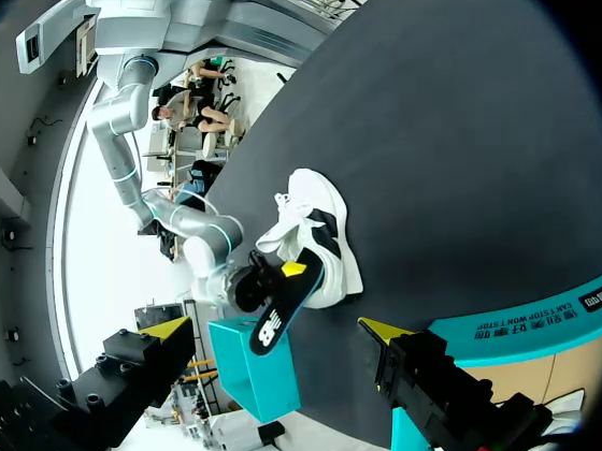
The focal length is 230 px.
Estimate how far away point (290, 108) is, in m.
0.552
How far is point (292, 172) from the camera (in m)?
0.562
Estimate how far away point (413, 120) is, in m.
0.282
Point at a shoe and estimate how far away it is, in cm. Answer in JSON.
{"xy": [312, 222], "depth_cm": 40.2}
